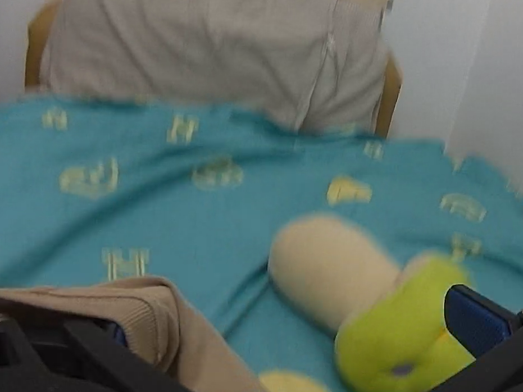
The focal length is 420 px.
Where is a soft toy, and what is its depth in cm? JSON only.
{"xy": [362, 291], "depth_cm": 27.6}
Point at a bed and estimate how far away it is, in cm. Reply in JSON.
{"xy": [81, 201], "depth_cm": 36.5}
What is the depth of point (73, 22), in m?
0.660
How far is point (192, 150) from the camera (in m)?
0.533
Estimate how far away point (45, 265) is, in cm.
28.4
